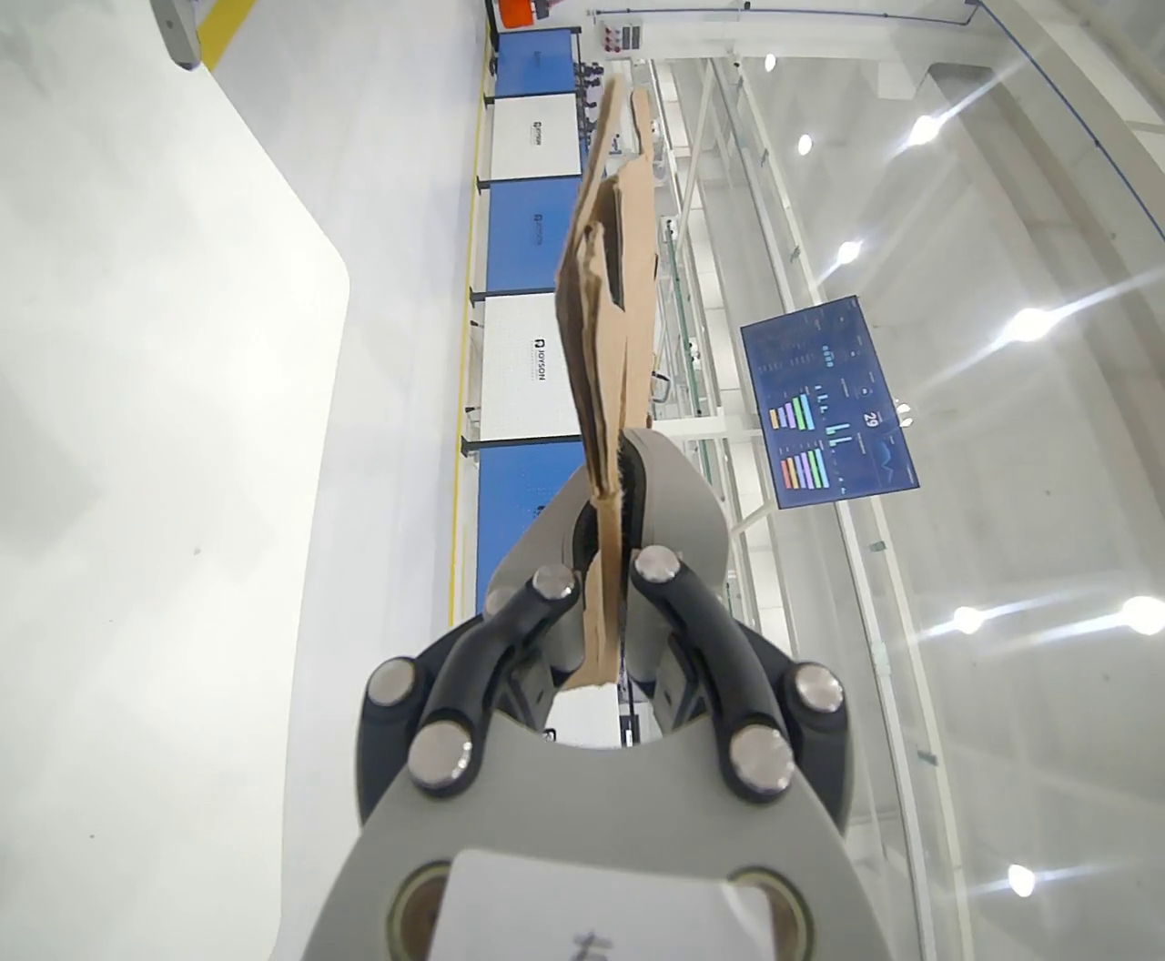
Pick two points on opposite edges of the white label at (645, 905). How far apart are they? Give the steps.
Physical size ~ 3.6 cm
Edges: (442, 905), (766, 905)
Apparent size = 766 - 442 = 324 px
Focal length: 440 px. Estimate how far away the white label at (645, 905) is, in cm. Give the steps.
Distance = focal length * physical size / apparent size = 440 * 3.6 / 324 = 4.9 cm
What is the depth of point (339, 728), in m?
1.669
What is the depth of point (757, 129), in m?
5.171
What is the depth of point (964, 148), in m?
3.758
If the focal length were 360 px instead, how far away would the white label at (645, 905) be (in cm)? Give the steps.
Distance = focal length * physical size / apparent size = 360 * 3.6 / 324 = 4.0 cm
